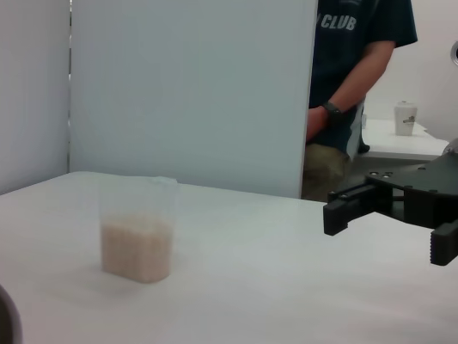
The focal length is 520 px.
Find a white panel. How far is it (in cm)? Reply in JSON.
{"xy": [192, 61], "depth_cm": 79.6}
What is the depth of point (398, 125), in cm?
193.1
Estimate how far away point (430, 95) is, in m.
2.19
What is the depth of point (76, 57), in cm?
86.5
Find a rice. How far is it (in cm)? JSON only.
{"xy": [136, 249], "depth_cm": 43.4}
